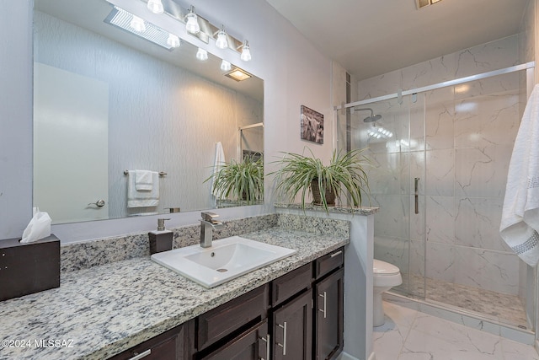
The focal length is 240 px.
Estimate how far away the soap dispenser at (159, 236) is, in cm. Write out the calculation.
Edges: (160, 218), (160, 252)
Actual size ≈ 16.3 cm
Size in pixels = 252 - 218 = 34 px
Distance from the camera = focal length × actual size / size in pixels = 240 × 16.3 / 34 = 115.1 cm
